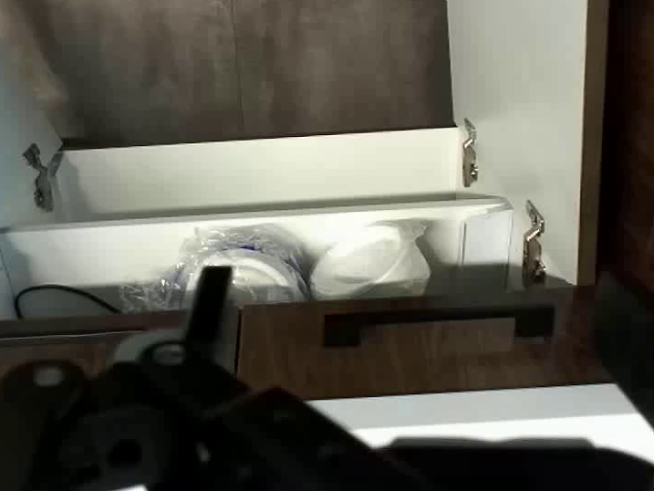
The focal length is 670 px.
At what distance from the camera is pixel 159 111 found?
1.289 m

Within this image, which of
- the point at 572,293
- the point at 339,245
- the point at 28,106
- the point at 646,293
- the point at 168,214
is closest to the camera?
the point at 646,293

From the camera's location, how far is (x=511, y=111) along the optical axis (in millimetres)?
905

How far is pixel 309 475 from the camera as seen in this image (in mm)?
82

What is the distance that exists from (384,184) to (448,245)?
0.933 ft

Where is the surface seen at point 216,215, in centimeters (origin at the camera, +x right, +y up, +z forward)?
(-15.7, 4.2, 94.0)

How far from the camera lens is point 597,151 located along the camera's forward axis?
2.344 feet

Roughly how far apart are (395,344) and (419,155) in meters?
0.624

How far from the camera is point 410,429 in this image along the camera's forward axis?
1.686ft

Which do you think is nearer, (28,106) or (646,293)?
(646,293)

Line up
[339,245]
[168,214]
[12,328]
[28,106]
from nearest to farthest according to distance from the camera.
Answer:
1. [12,328]
2. [339,245]
3. [28,106]
4. [168,214]

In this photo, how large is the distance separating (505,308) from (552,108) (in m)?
0.241

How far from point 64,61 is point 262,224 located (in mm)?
589

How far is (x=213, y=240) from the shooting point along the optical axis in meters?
0.898

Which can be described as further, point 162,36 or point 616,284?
point 162,36

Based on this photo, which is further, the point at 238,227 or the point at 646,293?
the point at 238,227

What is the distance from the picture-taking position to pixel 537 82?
2.600 feet

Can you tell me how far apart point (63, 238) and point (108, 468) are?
896mm

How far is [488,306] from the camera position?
0.688 meters

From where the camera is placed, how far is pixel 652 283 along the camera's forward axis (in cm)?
73.3

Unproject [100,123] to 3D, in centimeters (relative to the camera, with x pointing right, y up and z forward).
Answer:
(-44.9, 24.2, 129.3)

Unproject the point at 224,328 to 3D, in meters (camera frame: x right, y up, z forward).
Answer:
(-0.021, -0.017, 0.136)

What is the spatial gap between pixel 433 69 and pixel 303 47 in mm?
253
